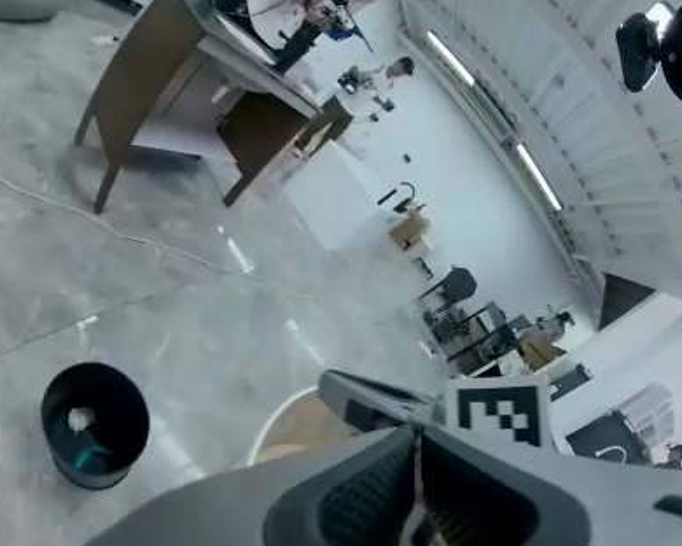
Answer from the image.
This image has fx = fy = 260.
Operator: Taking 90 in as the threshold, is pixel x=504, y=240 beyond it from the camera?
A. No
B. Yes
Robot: B
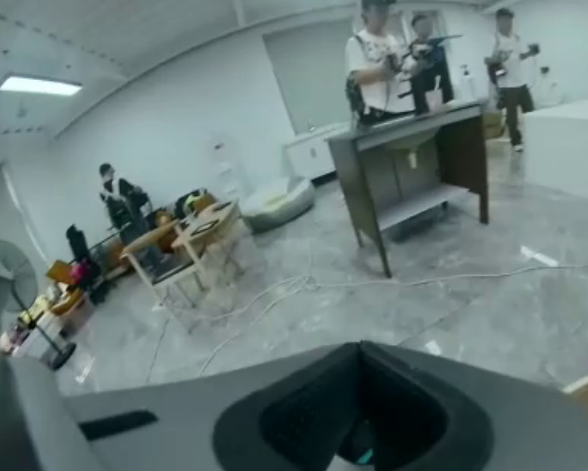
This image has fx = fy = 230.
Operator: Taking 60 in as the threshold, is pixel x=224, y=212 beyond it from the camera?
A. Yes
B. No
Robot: A
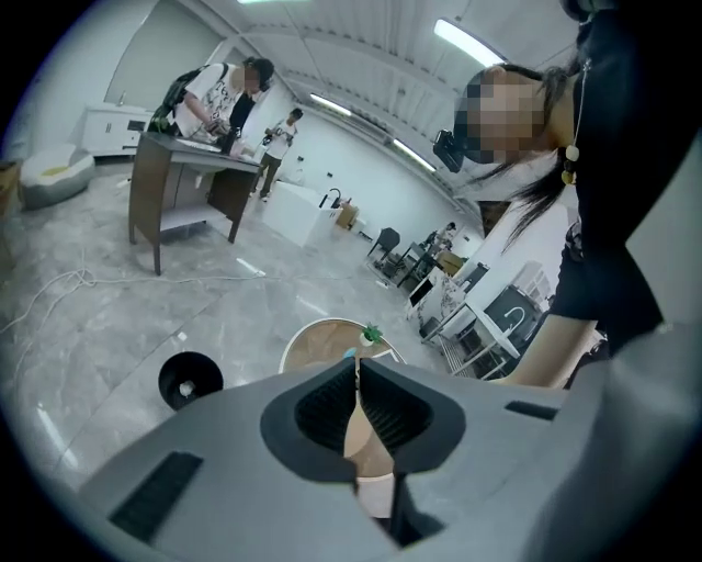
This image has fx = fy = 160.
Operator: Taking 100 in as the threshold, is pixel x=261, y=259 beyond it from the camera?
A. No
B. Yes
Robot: A
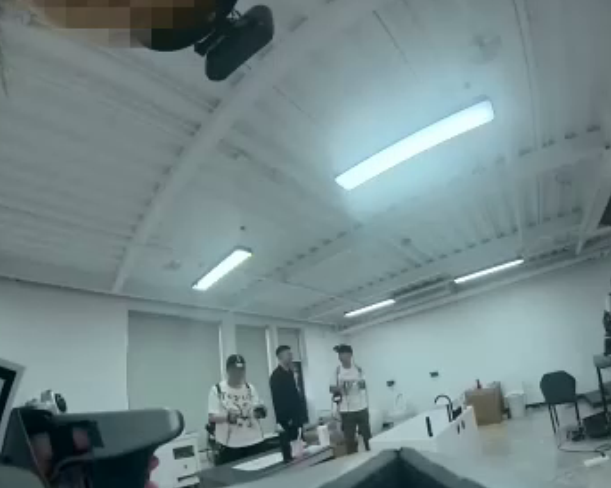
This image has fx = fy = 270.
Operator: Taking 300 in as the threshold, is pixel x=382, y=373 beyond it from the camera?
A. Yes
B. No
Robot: B
